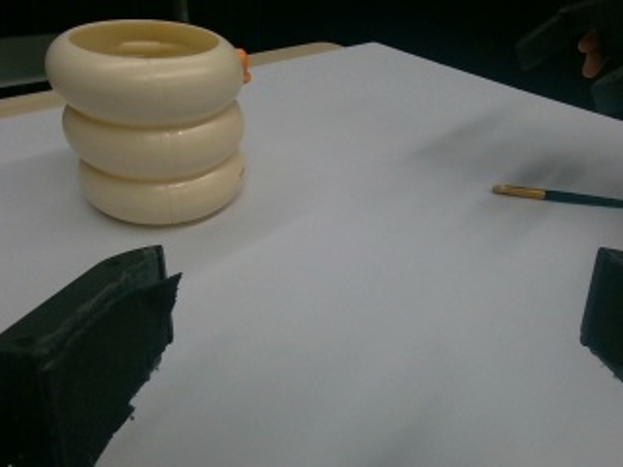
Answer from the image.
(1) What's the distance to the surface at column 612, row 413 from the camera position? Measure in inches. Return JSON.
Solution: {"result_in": 7.6}
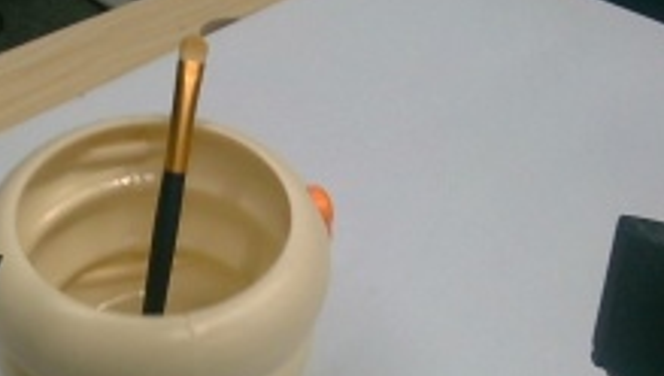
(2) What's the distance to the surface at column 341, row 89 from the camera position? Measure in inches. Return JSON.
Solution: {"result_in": 16.5}
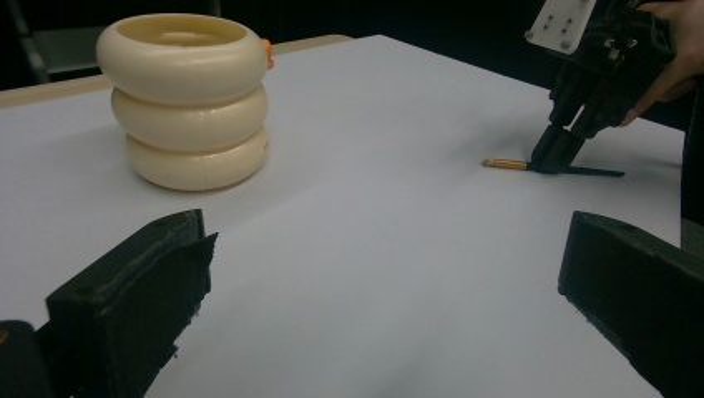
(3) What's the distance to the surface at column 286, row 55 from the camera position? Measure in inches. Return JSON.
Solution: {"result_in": 20.4}
